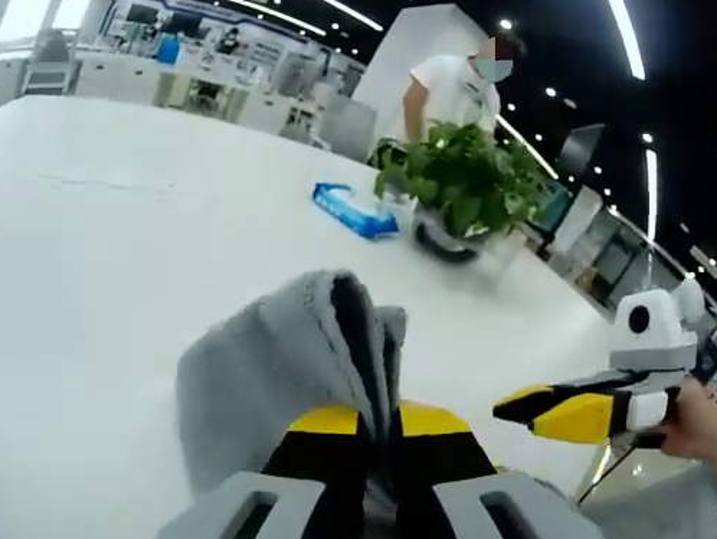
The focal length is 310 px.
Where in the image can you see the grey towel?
(278, 368)

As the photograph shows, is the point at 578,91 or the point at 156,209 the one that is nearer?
the point at 156,209

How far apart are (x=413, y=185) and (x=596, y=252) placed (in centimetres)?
588.7

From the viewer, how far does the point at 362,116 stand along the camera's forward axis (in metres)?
2.040

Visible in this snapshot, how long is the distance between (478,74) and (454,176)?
3.846ft

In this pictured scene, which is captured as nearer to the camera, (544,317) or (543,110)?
(544,317)

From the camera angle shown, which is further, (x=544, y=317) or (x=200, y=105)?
(x=200, y=105)

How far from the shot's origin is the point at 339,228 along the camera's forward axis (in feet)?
1.807

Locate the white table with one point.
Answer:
(74, 241)

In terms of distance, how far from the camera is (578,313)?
982 millimetres

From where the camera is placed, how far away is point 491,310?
566 millimetres

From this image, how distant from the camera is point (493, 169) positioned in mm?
532

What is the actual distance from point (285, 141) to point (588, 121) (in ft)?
15.216

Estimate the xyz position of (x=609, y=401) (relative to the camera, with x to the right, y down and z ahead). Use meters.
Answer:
(0.138, 0.073, 0.113)

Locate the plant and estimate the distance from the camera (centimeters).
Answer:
(460, 183), 56.0 centimeters

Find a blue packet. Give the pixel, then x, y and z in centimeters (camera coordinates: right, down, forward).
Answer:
[353,211], at (-1.0, -11.0, 57.2)

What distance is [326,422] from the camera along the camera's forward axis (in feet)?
0.285

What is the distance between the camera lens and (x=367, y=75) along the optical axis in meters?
3.356

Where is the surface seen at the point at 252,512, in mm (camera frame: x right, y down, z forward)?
(-25, 55, 50)

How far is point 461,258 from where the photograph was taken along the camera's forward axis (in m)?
0.650

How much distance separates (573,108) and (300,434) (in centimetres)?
503.1
